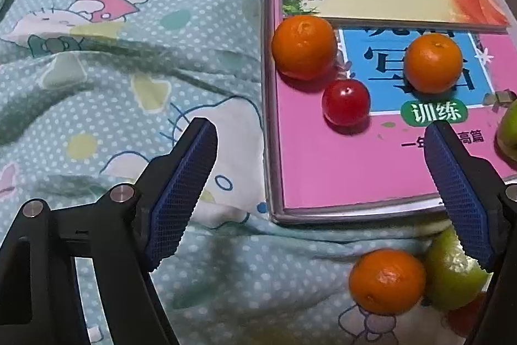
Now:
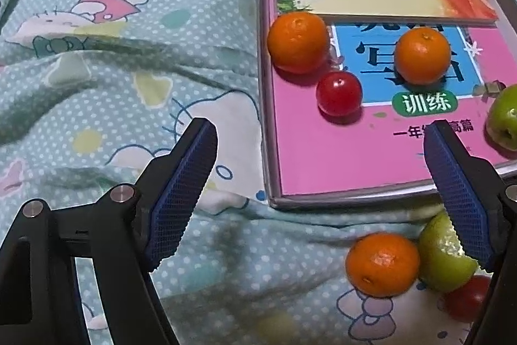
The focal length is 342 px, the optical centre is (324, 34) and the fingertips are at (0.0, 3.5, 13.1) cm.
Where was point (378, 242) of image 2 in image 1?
[383, 259]
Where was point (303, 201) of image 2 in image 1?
[306, 215]
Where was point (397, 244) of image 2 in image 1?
[403, 262]
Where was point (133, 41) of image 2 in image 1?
[130, 43]
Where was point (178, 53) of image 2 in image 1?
[177, 56]
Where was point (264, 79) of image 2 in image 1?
[268, 84]
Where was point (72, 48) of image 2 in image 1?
[68, 49]
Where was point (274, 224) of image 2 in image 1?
[275, 241]
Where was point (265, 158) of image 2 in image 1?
[267, 169]
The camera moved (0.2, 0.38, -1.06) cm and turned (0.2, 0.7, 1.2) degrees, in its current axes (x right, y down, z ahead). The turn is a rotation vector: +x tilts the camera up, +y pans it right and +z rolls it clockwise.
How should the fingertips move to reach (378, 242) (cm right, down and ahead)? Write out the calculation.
In image 1: (383, 259)
Lens distortion: too large to triangulate
Estimated depth ≈ 14.6 cm
Right of the camera ≈ 2.7 cm
Down from the camera ≈ 10.3 cm
Offset = (right, down, depth) - fingertips = (2.7, 10.3, 14.6) - (0.0, 3.5, 13.1) = (2.7, 6.8, 1.5) cm
Between the fingers? no
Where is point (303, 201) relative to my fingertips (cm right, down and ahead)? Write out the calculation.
In image 1: (306, 215)
Lens distortion: too large to triangulate
Estimated depth ≈ 14.4 cm
Right of the camera ≈ -0.9 cm
Down from the camera ≈ 7.7 cm
Offset = (right, down, depth) - fingertips = (-0.9, 7.7, 14.4) - (0.0, 3.5, 13.1) = (-0.9, 4.2, 1.3) cm
Between the fingers? no
